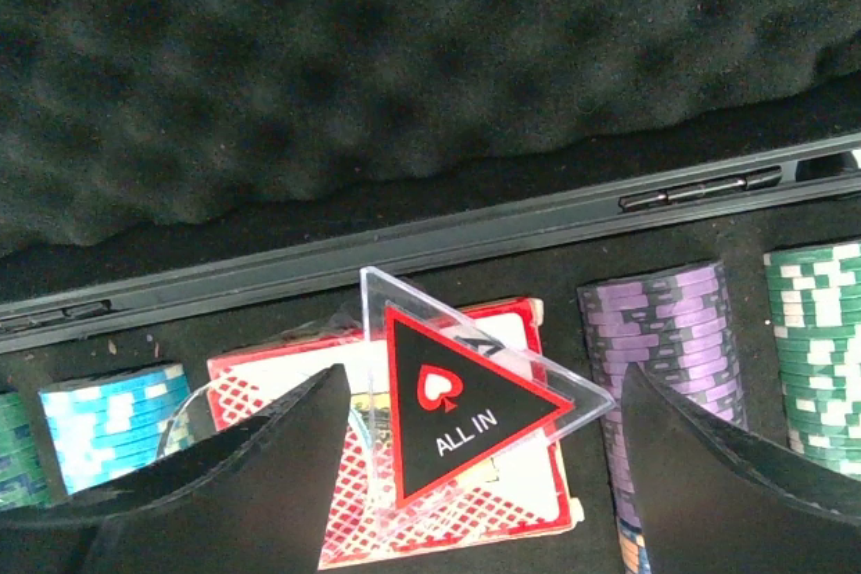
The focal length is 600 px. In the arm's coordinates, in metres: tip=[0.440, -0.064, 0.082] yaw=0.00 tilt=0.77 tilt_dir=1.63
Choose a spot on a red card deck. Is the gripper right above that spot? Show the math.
Red card deck: pixel (451, 517)
Going straight down, the gripper lands at: (482, 384)
Offset right in the image ≈ -0.009 m
Offset up in the image ≈ -0.041 m
Image right, in the arm's axes = (cos(yaw), sin(yaw)) = (cos(0.00), sin(0.00)) = (1.000, 0.000)
Image up, in the arm's axes = (-sin(yaw), cos(yaw)) = (0.000, 1.000)
Move = offset right × image right + offset up × image up = -0.009 × (1.000, 0.000) + (-0.041) × (0.000, 1.000) = (-0.009, -0.041) m
New position = tip + move = (0.440, -0.064) + (-0.009, -0.041) = (0.431, -0.105) m
Distance to move = √((-0.009)² + (-0.041)²) = 0.042 m
Lined up (within 0.02 m)? 0.042 ≥ 0.02, so no
